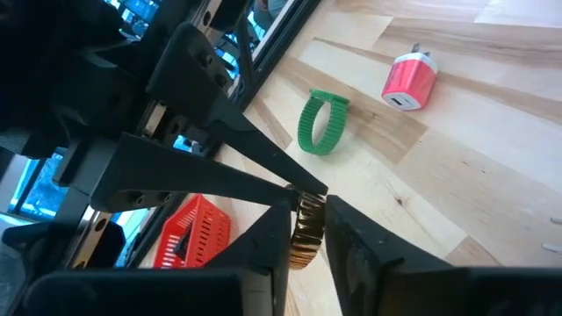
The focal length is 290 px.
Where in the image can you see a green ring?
[320, 123]

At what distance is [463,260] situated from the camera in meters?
0.157

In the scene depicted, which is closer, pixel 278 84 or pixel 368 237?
pixel 368 237

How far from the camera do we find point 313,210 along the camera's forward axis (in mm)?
113

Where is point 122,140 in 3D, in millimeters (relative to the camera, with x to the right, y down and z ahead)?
(-54, -7, 95)

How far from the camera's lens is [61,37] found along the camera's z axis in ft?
0.312

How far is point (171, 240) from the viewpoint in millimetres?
419

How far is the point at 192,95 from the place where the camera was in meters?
0.104

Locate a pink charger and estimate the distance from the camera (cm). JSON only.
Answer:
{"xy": [408, 81], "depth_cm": 21.2}

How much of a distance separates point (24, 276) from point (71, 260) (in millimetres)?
23

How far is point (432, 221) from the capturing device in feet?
0.590

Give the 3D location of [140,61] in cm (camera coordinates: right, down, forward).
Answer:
(-5.4, -3.8, 10.8)

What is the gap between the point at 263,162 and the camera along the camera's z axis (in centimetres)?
11.1

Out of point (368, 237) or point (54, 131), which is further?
point (54, 131)

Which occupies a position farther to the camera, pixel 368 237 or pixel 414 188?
pixel 414 188

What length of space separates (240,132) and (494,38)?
0.678 ft

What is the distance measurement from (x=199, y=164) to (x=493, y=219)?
0.517 feet

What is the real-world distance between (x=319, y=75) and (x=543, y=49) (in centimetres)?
24.0

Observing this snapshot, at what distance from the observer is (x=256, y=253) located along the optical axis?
0.063 metres
